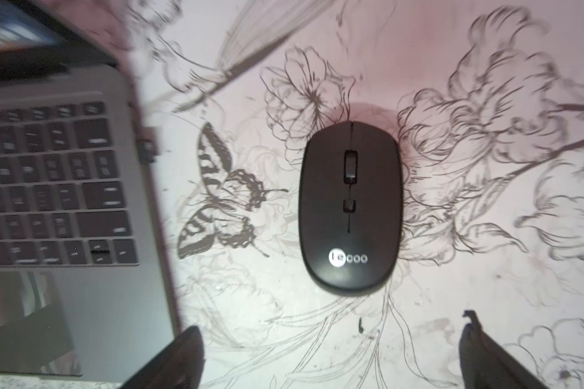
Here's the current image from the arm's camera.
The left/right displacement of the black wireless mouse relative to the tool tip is one centimetre to the right.
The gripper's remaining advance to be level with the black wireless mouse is six centimetres.
